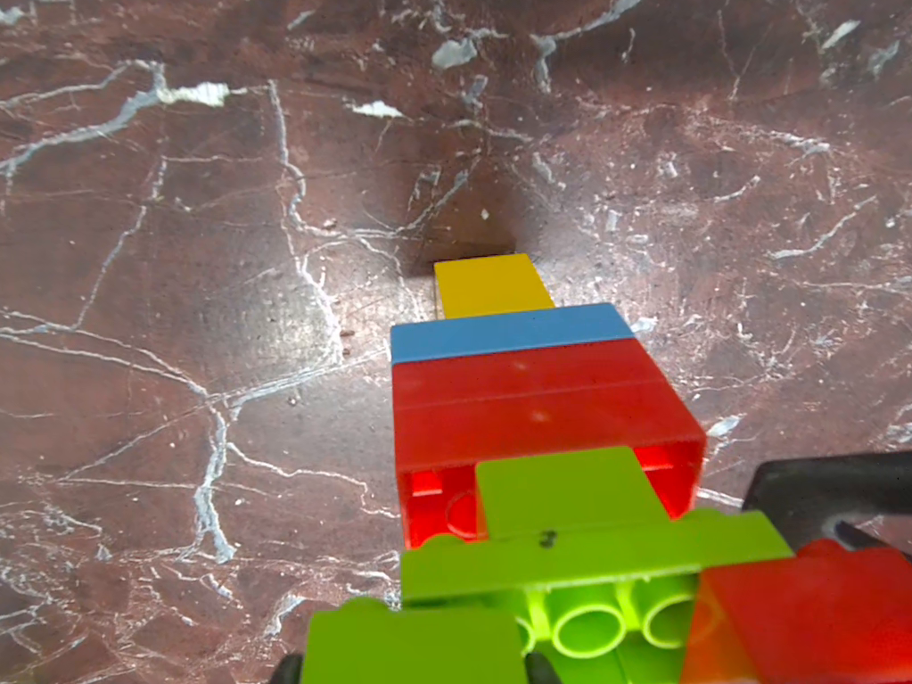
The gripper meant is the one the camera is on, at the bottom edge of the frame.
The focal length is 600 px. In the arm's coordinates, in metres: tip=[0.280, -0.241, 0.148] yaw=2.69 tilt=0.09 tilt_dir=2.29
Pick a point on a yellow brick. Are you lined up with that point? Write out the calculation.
Yellow brick: at (481, 285)
Going straight down, the gripper lands at: (413, 677)
Error right in the picture ≈ 0.031 m
Error up in the picture ≈ 0.012 m
Picture right, in the arm's axes = (cos(yaw), sin(yaw)) = (cos(2.69), sin(2.69)) = (-0.900, 0.436)
Picture up, in the arm's axes = (-sin(yaw), cos(yaw)) = (-0.436, -0.900)
Move = error right × picture right + error up × picture up = 0.031 × (-0.900, 0.436) + 0.012 × (-0.436, -0.900) = (-0.033, 0.003) m
Target = tip + move = (0.280, -0.241) + (-0.033, 0.003) = (0.247, -0.238) m
Distance to move = √((-0.033)² + 0.003²) = 0.033 m
Lined up (within 0.02 m)? 0.033 ≥ 0.02, so no
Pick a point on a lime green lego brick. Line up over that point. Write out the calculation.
Lime green lego brick: at (595, 587)
Going straight down, the gripper lands at: (413, 677)
Error right in the picture ≈ 0.031 m
Error up in the picture ≈ 0.007 m
Picture right, in the arm's axes = (cos(yaw), sin(yaw)) = (cos(2.69), sin(2.69)) = (-0.900, 0.436)
Picture up, in the arm's axes = (-sin(yaw), cos(yaw)) = (-0.436, -0.900)
Move = error right × picture right + error up × picture up = 0.031 × (-0.900, 0.436) + 0.007 × (-0.436, -0.900) = (-0.031, 0.007) m
Target = tip + move = (0.280, -0.241) + (-0.031, 0.007) = (0.249, -0.234) m
Distance to move = √((-0.031)² + 0.007²) = 0.032 m
Lined up before the move (within 0.02 m)? 0.032 ≥ 0.02, so no
